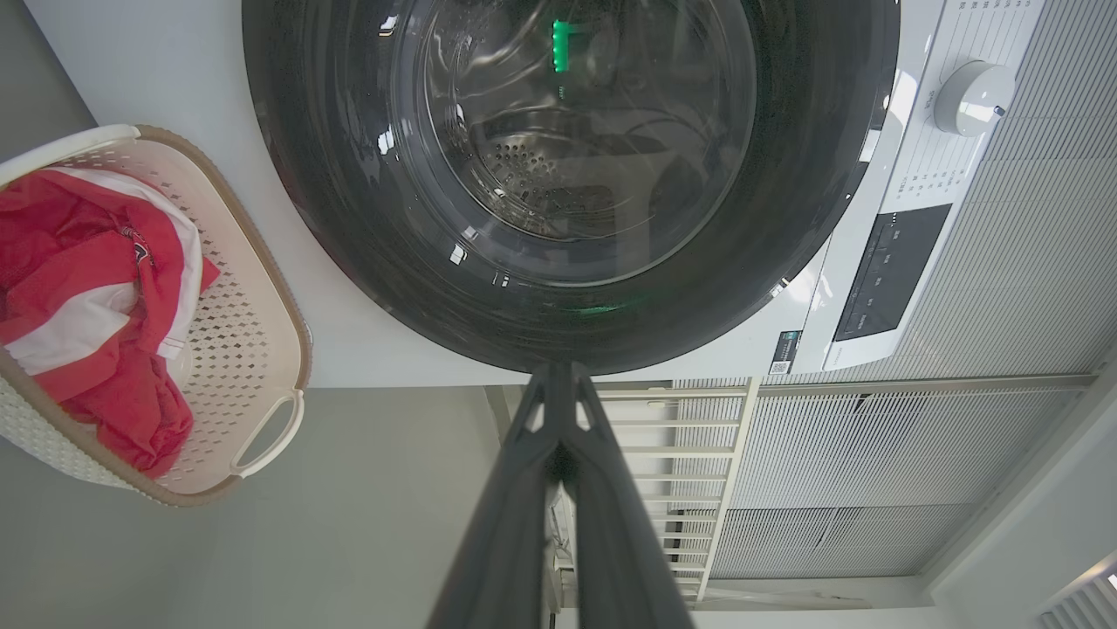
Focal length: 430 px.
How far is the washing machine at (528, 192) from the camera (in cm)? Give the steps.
Physical size ~ 63.6 cm
Edge pixels: (287, 192), (964, 192)
Size in pixels = 964 - 287 = 677 px
Distance = focal length * physical size / size in pixels = 430 * 63.6 / 677 = 40.4 cm
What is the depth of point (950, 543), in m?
2.445
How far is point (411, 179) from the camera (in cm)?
41.1
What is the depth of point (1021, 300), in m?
1.526
